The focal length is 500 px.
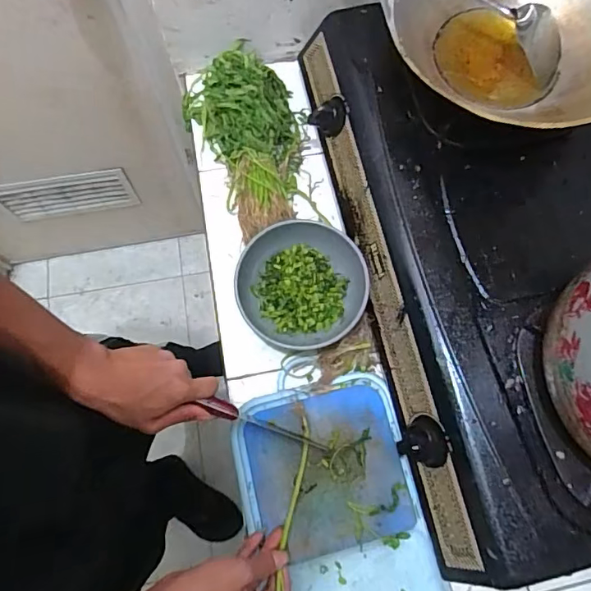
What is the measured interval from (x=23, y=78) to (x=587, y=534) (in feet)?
3.27

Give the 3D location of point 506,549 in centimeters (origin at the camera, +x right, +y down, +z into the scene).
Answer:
(20.1, 24.0, 48.7)

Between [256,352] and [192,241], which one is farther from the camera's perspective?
[192,241]

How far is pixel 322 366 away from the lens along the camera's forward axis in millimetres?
621

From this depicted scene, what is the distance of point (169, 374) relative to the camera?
0.53m

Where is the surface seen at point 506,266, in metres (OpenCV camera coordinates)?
(0.237, -0.033, 0.550)

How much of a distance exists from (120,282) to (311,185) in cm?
93.4

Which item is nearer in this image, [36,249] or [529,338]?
[529,338]

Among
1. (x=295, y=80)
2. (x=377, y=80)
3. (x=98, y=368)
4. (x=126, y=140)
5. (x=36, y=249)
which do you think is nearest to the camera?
(x=98, y=368)

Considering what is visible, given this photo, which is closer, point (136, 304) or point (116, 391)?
point (116, 391)

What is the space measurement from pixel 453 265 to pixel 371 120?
21.1cm

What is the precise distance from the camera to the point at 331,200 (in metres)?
0.70

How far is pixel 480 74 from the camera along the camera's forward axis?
59.7 centimetres

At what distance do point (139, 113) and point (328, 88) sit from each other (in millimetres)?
430

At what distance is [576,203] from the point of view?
574mm

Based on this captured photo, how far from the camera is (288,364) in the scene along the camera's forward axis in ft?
2.09

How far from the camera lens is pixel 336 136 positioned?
634mm

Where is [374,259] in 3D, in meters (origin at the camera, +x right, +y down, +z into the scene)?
(0.096, -0.044, 0.597)

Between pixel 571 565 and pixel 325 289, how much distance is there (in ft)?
1.23

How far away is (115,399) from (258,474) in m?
0.20

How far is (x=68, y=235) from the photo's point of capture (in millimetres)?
1365

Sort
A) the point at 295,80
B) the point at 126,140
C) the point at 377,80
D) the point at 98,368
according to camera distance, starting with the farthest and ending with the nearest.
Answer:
the point at 126,140 → the point at 295,80 → the point at 377,80 → the point at 98,368

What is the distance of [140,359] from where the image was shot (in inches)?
20.57
